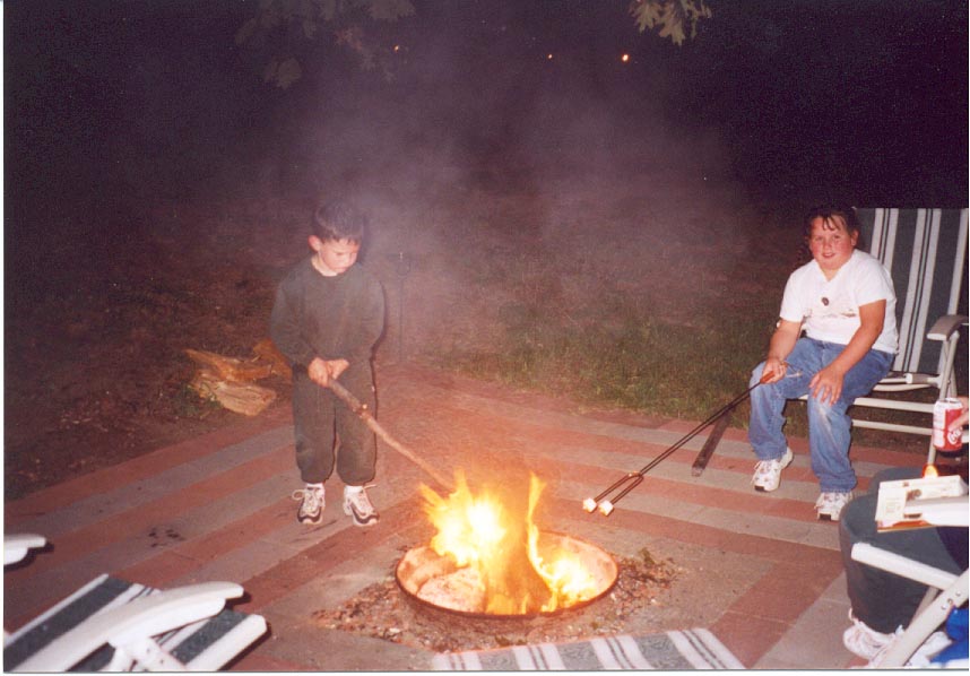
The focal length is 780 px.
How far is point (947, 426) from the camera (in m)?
2.855
